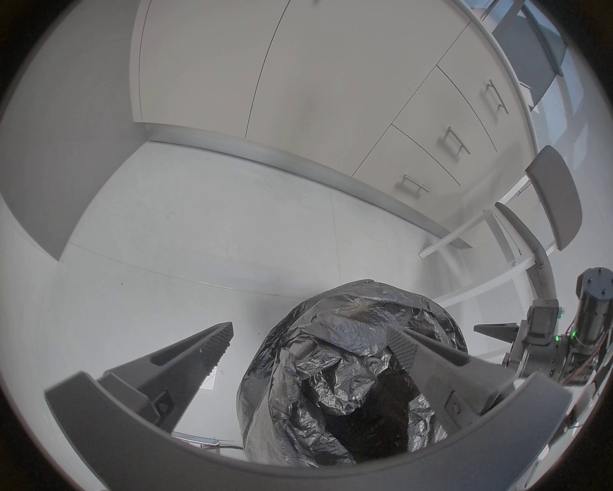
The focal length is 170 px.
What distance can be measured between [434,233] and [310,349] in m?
1.155

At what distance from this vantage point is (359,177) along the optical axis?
55.9cm

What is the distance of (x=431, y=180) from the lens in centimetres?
53.0

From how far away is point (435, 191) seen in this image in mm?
571

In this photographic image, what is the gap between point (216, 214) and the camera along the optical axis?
398mm

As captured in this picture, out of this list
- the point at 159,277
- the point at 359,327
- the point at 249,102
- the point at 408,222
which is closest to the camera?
the point at 359,327

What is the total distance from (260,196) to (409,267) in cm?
63.6

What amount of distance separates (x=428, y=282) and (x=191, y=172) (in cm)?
102.0

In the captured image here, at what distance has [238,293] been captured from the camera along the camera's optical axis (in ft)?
1.089

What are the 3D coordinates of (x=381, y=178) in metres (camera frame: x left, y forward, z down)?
(-0.277, 0.553, -0.248)

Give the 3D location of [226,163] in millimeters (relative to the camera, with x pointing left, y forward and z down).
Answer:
(276, 502, -284)

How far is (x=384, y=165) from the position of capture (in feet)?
1.659

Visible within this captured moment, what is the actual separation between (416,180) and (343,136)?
0.340m

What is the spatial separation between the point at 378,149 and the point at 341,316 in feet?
1.755

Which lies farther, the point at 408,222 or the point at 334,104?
the point at 408,222

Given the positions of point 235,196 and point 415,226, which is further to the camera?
point 415,226

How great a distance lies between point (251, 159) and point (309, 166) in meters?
0.216

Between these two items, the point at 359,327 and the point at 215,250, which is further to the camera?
the point at 215,250

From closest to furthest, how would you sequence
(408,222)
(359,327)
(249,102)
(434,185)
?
(359,327), (249,102), (434,185), (408,222)

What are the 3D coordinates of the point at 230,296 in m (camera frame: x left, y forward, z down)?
(0.158, 0.322, 0.106)

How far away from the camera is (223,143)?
0.481 meters

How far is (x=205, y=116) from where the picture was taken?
1.158 feet

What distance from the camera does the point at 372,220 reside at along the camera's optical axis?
67.1cm
